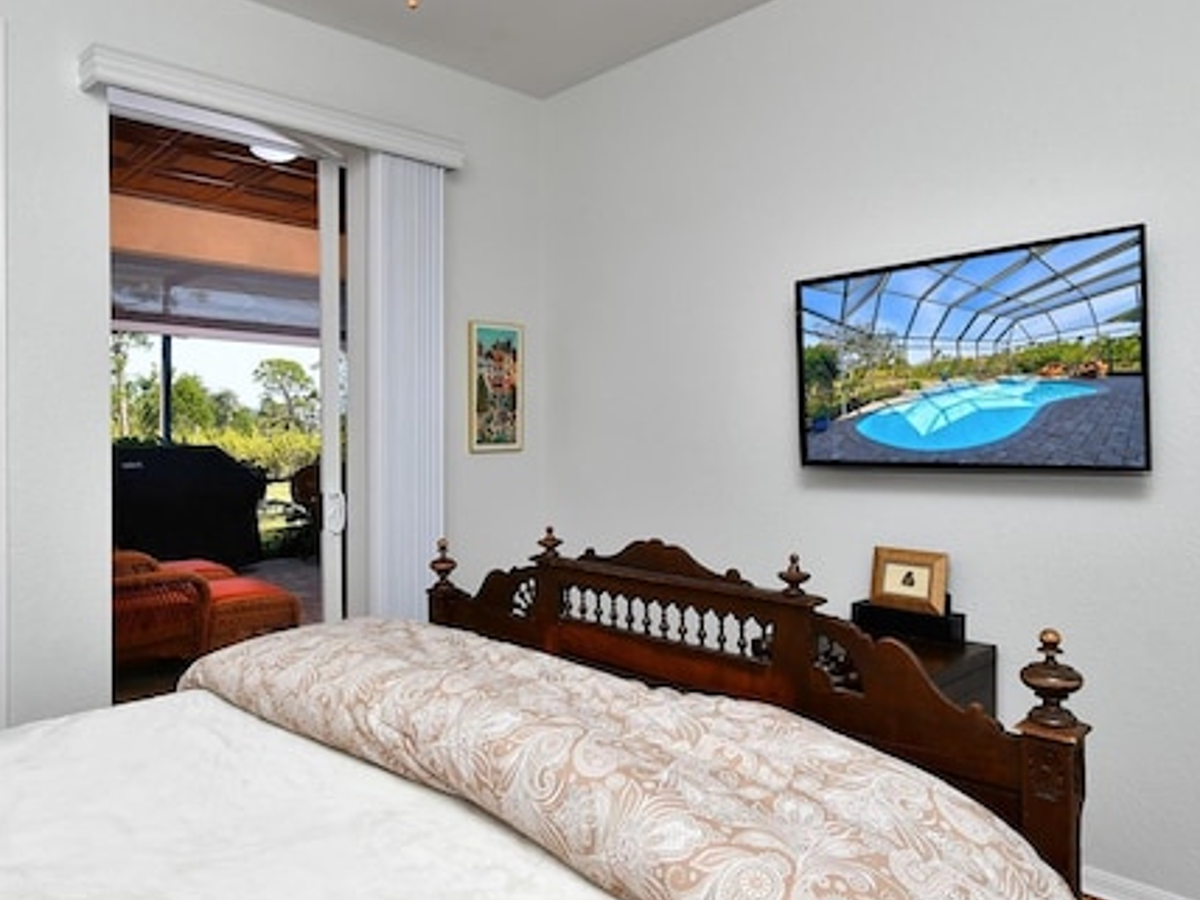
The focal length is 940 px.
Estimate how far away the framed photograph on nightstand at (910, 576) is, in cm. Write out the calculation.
Opposite edges: (870, 580), (949, 580)
Physical size ≈ 23.5 cm
Apparent size = 949 − 870 = 79 px
Depth = focal length × physical size / apparent size = 940 × 23.5 / 79 = 279.6 cm
